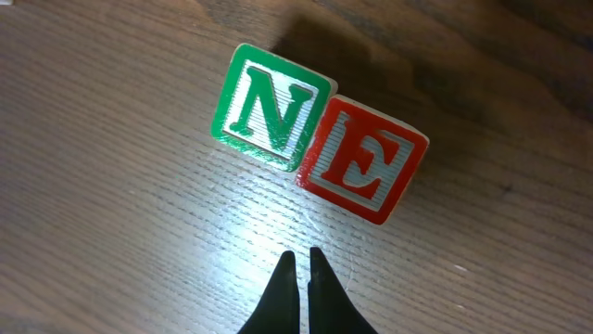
the red-framed cube at (363, 157) aperture needed: 29 mm.
camera-to-red-framed cube at (363, 157) distance: 85 mm.
